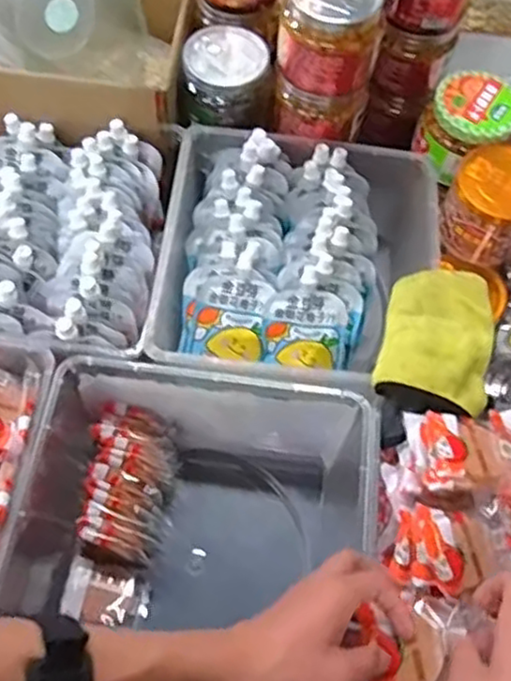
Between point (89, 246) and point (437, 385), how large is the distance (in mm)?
367

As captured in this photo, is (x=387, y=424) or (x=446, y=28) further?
(x=446, y=28)

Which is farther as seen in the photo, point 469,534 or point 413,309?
point 413,309

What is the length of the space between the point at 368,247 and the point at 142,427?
1.047 ft

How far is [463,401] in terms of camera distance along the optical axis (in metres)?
0.619

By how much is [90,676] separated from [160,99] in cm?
57.9

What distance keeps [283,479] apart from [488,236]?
0.345 metres

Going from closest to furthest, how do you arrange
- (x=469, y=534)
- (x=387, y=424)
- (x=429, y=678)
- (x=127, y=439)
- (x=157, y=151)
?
(x=429, y=678) < (x=469, y=534) < (x=387, y=424) < (x=127, y=439) < (x=157, y=151)

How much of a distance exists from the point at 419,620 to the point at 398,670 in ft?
0.126

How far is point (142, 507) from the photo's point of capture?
688 mm

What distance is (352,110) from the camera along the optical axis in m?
0.770

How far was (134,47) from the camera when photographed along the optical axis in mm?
875

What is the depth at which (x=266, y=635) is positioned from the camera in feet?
1.470

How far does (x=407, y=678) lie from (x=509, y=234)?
0.442m

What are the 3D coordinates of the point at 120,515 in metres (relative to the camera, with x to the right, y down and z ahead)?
(-0.129, 0.167, 0.677)

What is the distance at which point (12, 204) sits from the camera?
0.735m

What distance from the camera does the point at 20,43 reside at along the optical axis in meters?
0.811

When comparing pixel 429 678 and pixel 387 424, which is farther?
pixel 387 424

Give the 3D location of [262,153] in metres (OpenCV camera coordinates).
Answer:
(0.007, -0.209, 0.752)

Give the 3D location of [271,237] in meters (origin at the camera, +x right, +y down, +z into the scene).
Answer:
(0.018, -0.118, 0.783)

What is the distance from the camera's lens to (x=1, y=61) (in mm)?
831

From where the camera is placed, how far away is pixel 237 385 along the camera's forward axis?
2.190 ft

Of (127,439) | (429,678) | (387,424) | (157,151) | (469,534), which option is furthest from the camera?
(157,151)
